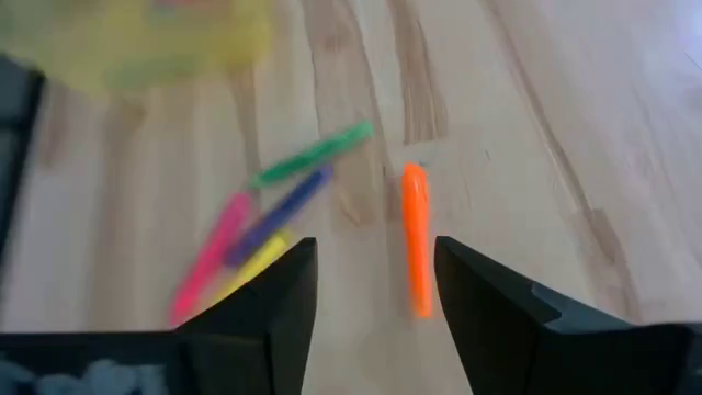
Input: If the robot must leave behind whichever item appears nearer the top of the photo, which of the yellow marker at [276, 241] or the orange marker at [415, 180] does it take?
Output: the yellow marker
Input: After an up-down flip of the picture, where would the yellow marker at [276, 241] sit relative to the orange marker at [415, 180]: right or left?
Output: left
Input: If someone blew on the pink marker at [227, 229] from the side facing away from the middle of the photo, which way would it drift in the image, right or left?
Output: right
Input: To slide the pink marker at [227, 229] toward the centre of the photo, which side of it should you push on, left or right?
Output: left
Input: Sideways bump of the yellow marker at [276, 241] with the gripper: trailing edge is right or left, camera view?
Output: right
